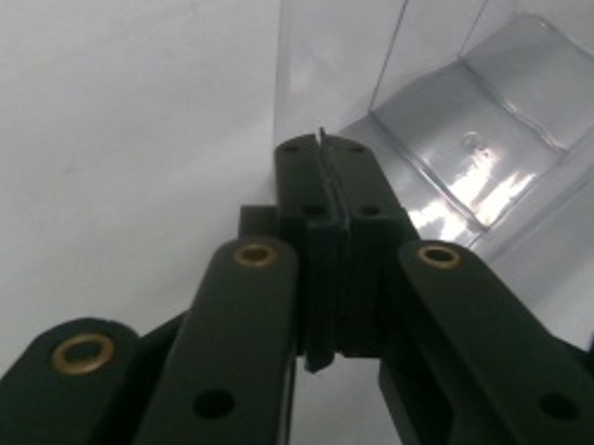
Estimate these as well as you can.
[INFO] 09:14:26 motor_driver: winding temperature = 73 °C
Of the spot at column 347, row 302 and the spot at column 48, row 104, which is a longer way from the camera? the spot at column 48, row 104
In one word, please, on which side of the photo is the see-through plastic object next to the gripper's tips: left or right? Right
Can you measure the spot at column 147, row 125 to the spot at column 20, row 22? 64 millimetres
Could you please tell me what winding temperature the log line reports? The log line reports a winding temperature of 73 °C.
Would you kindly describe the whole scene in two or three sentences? A dark gripper with brass-coloured rings at its joints reaches in from the bottom of the photo, with its fingers together. Next to its tips, towards the upper right, is a clear plastic container with bright reflections on it. The surface around them is plain and whitish.
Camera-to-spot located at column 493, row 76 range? 184 millimetres
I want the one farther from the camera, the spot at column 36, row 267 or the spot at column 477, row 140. the spot at column 477, row 140
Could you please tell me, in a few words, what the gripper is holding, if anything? Nothing that can be seen
